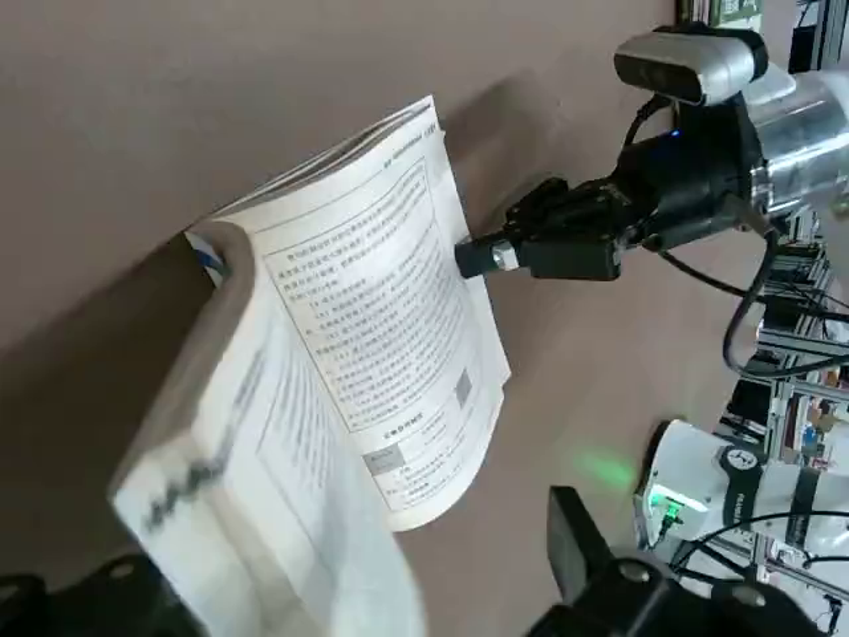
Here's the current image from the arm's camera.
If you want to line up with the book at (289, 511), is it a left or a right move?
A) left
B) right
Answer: A)
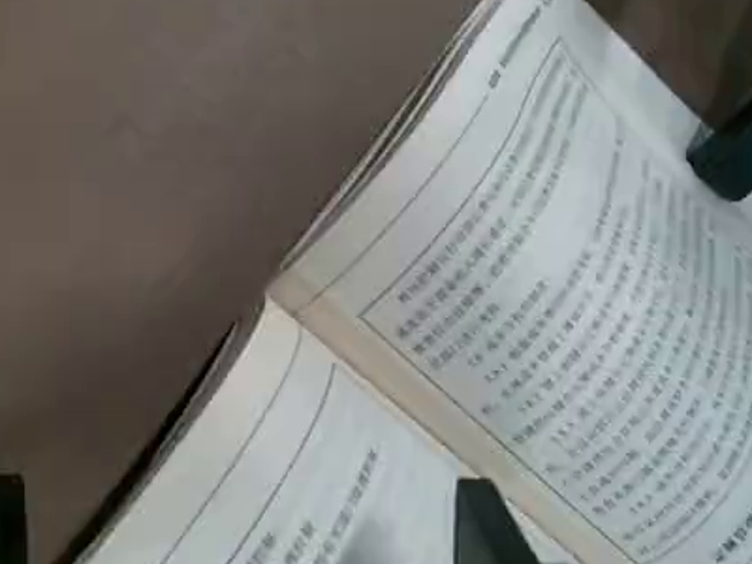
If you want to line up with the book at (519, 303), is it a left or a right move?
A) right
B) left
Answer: A)
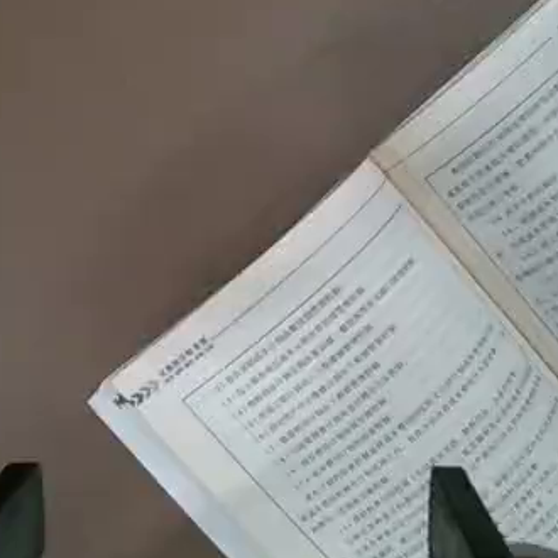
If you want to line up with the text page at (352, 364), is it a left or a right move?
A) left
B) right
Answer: B)
